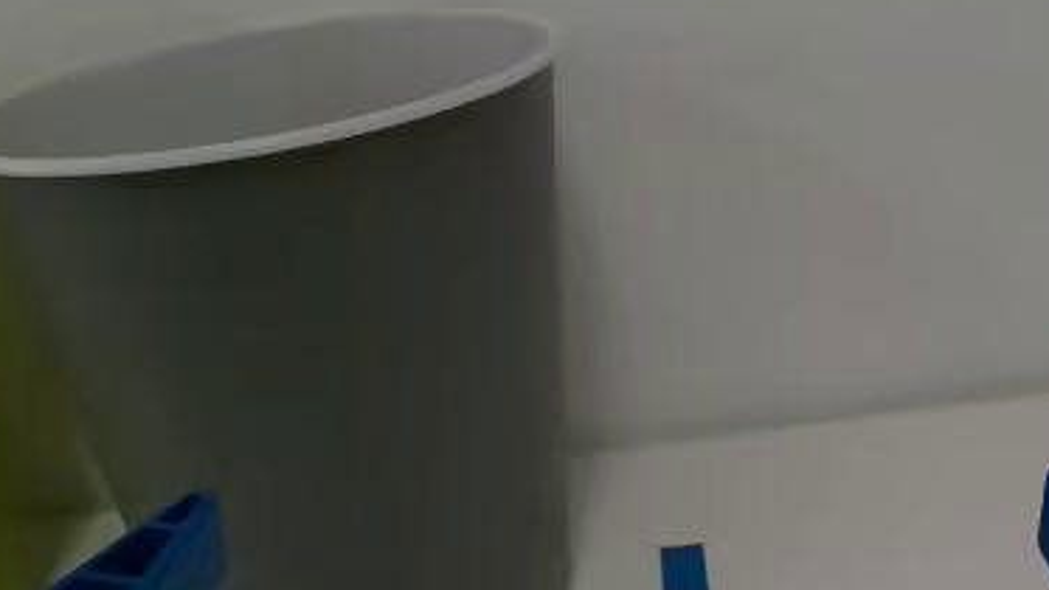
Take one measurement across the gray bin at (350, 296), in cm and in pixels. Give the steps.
Physical span ≈ 16.0 cm
Opposite edges: (74, 389), (557, 372)
Span in the image = √((557 − 74)² + (389 − 372)²) = 483 px
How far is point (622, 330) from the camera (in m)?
0.55
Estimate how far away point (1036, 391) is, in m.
0.57
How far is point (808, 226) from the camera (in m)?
0.53
